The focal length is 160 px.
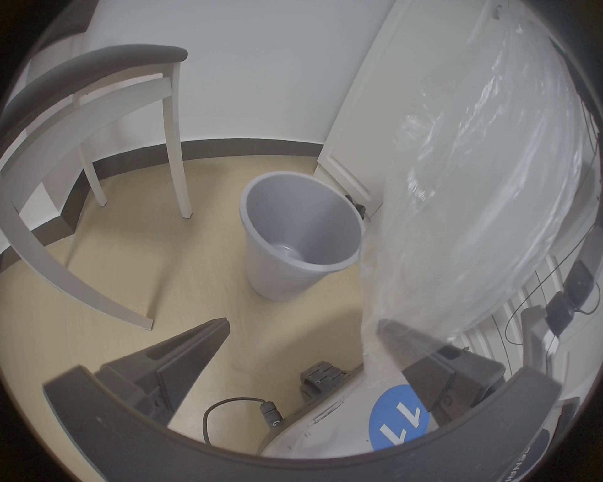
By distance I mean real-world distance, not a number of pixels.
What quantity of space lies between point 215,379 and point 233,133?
878mm

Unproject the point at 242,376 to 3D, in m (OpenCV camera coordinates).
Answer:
(-0.127, 0.291, 0.273)

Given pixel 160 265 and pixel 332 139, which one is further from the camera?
pixel 332 139

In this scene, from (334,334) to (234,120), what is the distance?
2.903ft

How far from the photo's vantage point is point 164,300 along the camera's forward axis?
0.301 m

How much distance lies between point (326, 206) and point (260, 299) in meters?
0.280

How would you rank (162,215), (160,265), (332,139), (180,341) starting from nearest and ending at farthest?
1. (180,341)
2. (160,265)
3. (162,215)
4. (332,139)

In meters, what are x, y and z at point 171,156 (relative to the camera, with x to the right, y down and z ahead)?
(-0.302, -0.199, 0.289)

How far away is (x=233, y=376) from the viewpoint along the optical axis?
0.267 m

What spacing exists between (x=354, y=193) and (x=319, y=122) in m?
0.507

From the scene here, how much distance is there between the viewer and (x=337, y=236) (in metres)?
0.364

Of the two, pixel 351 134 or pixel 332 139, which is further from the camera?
pixel 332 139

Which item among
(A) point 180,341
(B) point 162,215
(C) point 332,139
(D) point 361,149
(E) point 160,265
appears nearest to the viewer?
(A) point 180,341

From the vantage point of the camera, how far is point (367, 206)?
0.605 meters

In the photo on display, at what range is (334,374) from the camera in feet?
0.806

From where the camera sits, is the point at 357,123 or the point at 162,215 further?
the point at 357,123

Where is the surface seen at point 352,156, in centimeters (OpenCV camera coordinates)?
(20.8, -34.5, 59.4)

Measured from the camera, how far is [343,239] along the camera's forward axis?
344 millimetres

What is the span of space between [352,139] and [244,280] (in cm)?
64.3

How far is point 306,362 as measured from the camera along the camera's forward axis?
13.09 inches

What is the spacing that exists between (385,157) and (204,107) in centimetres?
71.2

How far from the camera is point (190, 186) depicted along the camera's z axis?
525 mm

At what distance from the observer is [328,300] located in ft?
1.477
